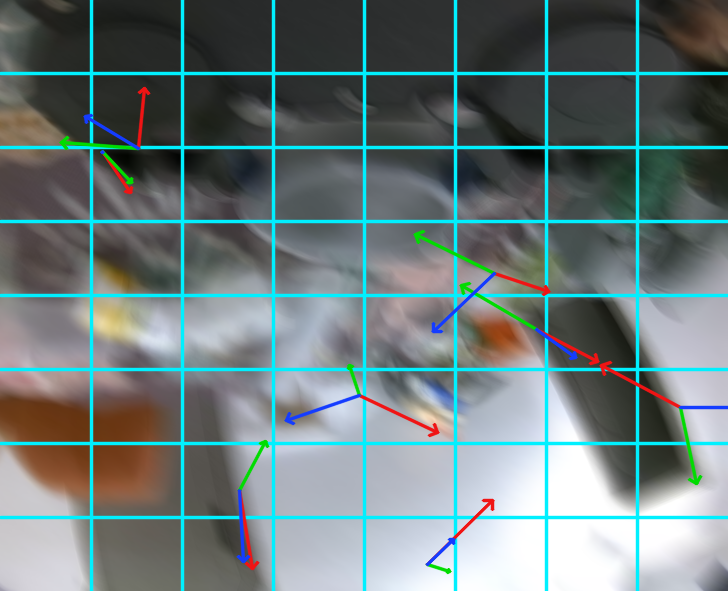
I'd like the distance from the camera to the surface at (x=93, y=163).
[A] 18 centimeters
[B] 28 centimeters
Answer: [A] 18 centimeters
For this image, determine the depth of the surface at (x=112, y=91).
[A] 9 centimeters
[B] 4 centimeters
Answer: [B] 4 centimeters
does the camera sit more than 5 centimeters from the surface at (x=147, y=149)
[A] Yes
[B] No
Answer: [A] Yes
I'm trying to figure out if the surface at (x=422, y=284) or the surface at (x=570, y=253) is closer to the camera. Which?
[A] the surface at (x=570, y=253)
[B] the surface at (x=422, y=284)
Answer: [B] the surface at (x=422, y=284)
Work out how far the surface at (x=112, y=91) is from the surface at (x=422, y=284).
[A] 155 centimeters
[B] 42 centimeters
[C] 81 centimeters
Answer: [B] 42 centimeters
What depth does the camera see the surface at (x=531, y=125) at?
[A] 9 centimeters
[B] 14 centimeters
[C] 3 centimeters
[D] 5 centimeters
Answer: [D] 5 centimeters
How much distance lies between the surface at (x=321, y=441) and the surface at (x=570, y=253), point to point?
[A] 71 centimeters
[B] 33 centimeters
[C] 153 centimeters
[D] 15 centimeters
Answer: [C] 153 centimeters
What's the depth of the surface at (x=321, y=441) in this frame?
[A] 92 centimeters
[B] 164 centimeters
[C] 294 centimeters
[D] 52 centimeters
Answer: [B] 164 centimeters
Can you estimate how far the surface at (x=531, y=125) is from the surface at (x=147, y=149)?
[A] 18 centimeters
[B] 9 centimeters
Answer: [B] 9 centimeters
